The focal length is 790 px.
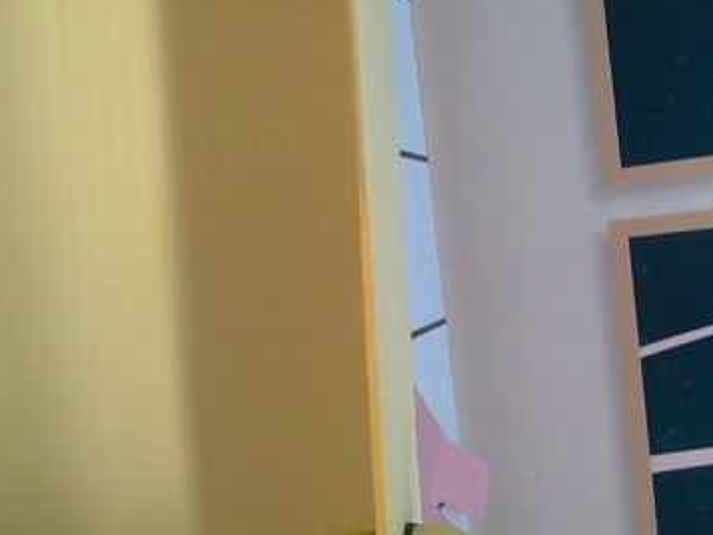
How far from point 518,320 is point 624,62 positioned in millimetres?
174

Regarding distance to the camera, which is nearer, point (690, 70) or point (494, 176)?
point (690, 70)

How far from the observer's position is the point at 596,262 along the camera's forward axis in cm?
49.5

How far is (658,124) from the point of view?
18.83 inches

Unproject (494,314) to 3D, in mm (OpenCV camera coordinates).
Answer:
(91, 31, 519)

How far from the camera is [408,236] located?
444 mm

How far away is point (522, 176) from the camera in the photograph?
0.509 m

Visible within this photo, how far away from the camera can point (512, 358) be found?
1.694 ft

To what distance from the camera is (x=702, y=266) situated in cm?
47.3

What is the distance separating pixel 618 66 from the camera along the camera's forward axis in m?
0.485

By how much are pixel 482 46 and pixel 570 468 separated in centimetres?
28.0

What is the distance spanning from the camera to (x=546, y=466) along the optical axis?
51.2cm

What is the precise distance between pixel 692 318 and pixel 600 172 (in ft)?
0.348

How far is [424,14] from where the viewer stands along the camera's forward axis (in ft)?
1.718

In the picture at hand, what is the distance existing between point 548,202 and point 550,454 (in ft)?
0.538

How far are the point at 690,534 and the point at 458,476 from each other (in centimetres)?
16.3

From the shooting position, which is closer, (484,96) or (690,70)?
(690,70)

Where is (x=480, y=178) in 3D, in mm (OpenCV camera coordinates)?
(81, -58, 518)

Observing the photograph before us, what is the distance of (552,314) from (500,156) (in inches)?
4.23

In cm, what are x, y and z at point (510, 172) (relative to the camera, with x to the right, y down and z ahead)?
(10.0, -6.1, 51.1)
